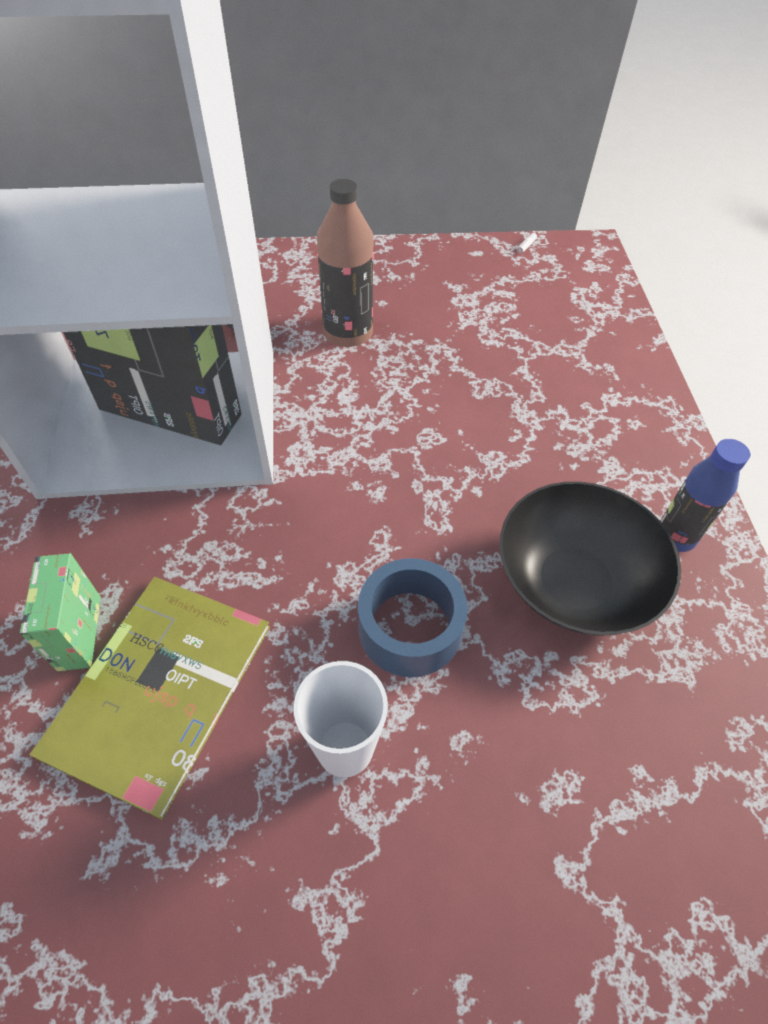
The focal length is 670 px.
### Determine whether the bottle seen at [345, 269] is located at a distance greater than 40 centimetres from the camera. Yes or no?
Yes.

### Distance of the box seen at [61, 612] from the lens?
57.1 centimetres.

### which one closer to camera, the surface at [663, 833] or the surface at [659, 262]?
The surface at [663, 833].

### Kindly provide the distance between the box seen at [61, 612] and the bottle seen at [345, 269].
48.8 centimetres.

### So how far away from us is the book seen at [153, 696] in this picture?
60.3 centimetres.

